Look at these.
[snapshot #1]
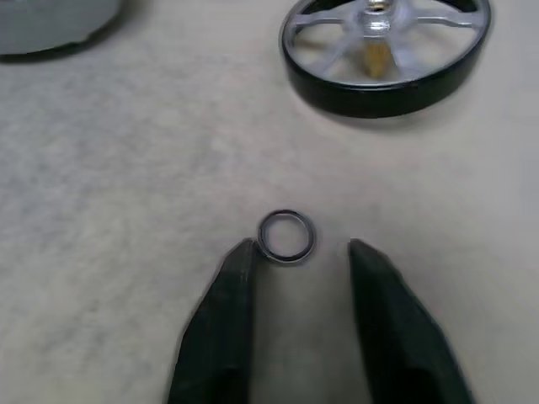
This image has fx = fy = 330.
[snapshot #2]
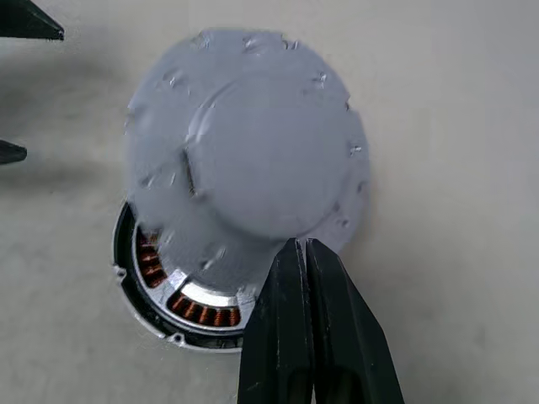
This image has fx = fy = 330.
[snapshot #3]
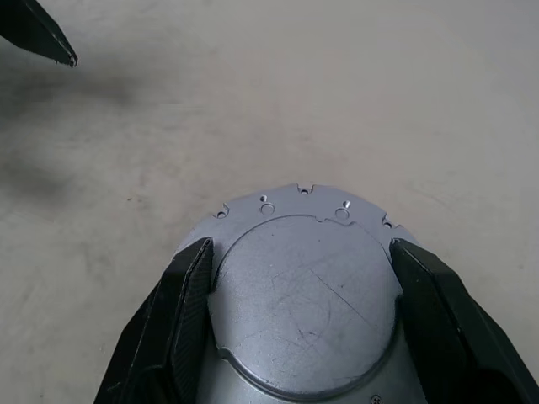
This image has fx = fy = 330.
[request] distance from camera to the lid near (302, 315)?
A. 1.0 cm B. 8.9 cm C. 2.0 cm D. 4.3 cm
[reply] B
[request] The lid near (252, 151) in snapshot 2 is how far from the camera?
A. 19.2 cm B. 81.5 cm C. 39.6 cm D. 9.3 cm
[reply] D
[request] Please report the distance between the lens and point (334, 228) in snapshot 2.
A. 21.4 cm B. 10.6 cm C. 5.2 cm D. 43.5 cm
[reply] B
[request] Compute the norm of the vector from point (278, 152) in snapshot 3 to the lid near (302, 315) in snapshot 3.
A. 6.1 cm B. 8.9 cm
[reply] B
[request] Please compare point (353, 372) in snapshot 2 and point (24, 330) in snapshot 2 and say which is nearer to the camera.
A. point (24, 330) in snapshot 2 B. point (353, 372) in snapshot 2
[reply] B
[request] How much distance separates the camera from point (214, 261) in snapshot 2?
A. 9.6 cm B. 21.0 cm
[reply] A
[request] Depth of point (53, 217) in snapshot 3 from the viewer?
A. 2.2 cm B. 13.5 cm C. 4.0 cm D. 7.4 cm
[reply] B
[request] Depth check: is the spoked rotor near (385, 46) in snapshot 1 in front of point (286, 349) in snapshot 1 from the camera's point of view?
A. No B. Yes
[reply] A
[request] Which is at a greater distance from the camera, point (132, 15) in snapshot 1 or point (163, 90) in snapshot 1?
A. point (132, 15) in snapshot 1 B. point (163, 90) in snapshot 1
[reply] A
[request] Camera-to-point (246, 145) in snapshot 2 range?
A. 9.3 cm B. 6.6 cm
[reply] A
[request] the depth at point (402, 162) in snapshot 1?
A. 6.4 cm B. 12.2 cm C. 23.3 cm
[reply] B
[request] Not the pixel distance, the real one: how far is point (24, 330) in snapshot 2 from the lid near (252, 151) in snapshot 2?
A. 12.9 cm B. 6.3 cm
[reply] A
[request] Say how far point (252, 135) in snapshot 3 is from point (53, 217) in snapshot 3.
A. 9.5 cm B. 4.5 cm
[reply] A
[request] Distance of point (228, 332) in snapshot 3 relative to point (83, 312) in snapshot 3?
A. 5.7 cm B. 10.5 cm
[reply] A
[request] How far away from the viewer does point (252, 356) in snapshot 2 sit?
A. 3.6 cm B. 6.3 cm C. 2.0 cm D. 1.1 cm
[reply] B
